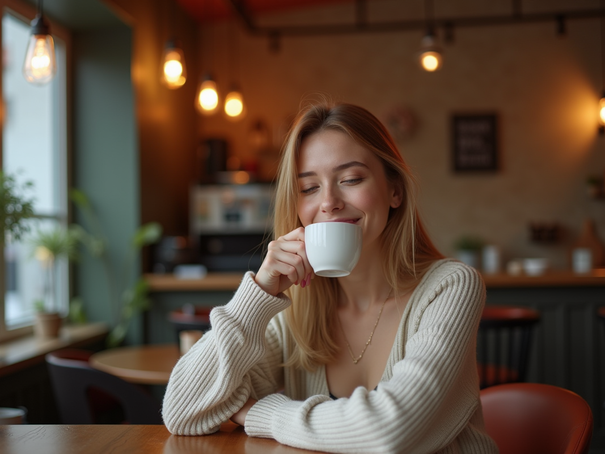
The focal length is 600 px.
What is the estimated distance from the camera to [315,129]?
1.45m

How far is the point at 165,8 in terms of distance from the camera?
194 inches

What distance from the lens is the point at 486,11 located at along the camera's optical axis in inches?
241

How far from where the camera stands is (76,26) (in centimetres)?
407

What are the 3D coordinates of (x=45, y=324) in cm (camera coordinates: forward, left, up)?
(331, 140, -53)

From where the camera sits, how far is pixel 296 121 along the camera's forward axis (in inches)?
59.1

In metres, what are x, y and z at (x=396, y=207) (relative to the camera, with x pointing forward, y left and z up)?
(1.53, -0.24, 0.05)

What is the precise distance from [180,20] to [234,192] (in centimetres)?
166

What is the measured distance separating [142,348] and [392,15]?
15.0ft

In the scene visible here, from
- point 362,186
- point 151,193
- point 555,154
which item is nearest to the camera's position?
point 362,186

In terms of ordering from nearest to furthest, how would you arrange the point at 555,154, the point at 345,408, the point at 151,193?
the point at 345,408, the point at 151,193, the point at 555,154

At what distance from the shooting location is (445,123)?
6119 millimetres

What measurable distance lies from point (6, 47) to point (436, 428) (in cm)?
321

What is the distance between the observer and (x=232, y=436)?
3.87 feet

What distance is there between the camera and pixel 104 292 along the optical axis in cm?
410

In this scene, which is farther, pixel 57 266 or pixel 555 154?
pixel 555 154

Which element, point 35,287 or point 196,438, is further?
point 35,287

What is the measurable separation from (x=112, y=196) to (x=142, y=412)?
2.24 m

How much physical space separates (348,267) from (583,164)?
5.57 m

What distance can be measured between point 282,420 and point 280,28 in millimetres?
4999

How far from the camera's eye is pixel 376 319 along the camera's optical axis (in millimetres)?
1526

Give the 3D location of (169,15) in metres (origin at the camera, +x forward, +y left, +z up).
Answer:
(5.04, 1.10, 1.76)

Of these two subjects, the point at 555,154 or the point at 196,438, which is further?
the point at 555,154
